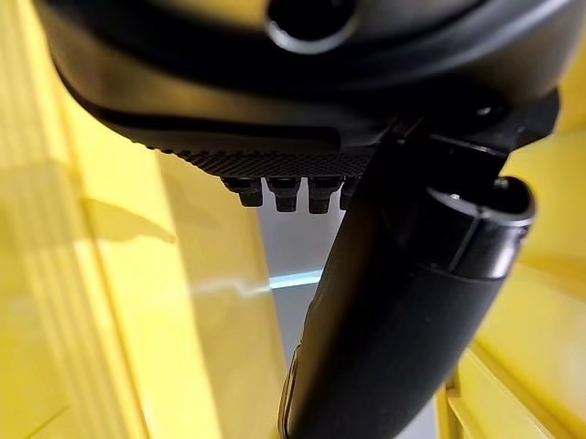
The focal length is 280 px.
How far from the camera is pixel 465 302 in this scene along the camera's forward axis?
0.060 m

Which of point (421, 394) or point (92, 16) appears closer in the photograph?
point (92, 16)

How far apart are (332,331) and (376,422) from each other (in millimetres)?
30

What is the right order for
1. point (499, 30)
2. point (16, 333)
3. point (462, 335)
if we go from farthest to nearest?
point (16, 333), point (462, 335), point (499, 30)

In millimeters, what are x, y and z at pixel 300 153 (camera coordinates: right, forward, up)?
(-1, 75, 21)

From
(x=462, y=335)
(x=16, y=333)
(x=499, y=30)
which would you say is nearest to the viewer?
(x=499, y=30)

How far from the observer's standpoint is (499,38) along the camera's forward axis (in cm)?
4.4

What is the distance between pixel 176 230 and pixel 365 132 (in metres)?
0.243

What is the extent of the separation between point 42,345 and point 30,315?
0.024m

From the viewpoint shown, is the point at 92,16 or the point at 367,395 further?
the point at 367,395

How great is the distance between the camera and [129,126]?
0.063m

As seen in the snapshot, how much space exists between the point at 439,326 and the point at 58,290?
24.9cm

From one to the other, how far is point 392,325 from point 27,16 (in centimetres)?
27.0

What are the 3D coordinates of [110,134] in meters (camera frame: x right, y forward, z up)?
(-0.145, 0.206, 0.071)

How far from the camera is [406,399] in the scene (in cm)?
7.3

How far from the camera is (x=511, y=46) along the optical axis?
0.045 metres

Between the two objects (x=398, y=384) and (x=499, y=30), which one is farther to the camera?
(x=398, y=384)

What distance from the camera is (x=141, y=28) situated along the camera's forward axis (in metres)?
0.046

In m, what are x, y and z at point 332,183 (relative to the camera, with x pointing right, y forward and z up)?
(0.014, 0.142, 0.024)

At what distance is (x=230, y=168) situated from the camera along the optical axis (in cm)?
9.4

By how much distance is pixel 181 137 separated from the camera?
0.213ft

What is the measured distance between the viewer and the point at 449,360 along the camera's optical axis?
68 millimetres

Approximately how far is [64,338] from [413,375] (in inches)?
9.77
